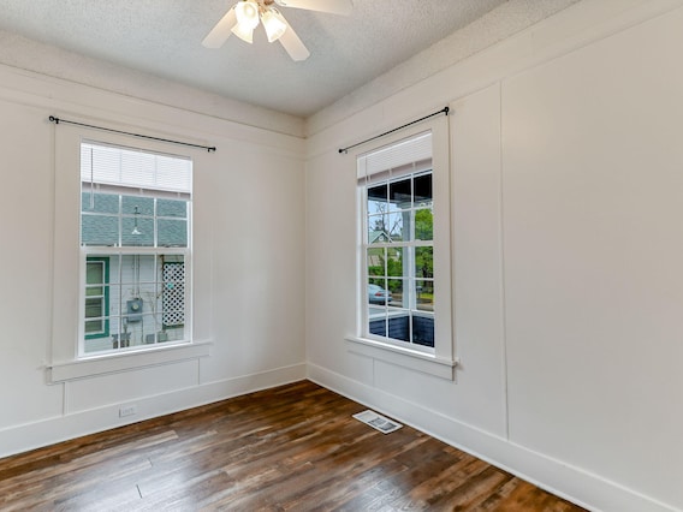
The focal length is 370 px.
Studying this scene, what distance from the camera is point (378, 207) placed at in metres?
3.47

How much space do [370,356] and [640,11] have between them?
2.91 meters

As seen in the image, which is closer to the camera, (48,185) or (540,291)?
(540,291)

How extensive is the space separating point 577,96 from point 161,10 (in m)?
2.60

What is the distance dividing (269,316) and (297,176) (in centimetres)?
161

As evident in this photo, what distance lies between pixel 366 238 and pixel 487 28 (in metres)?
1.89

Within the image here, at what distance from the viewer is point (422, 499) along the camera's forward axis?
2.06m

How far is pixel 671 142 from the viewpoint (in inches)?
70.2

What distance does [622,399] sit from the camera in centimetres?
192

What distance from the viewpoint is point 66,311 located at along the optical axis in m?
2.77

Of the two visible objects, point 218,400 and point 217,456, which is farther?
point 218,400

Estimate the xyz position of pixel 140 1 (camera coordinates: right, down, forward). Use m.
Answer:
(-1.26, -1.59, 2.27)

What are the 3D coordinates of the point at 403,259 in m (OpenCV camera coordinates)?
(0.54, 0.03, 3.23)

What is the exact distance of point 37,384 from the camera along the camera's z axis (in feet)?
8.71

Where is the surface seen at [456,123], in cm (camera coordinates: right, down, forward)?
(83, -97, 269)

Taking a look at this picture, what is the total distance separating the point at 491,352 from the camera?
8.13 feet

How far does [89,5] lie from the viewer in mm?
2298

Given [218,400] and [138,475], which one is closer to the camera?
[138,475]

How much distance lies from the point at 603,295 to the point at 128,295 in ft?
11.3

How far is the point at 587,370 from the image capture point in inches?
80.7

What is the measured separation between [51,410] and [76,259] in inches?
44.9

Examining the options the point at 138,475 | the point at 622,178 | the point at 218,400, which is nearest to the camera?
the point at 622,178

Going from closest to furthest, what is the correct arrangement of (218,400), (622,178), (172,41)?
(622,178) → (172,41) → (218,400)
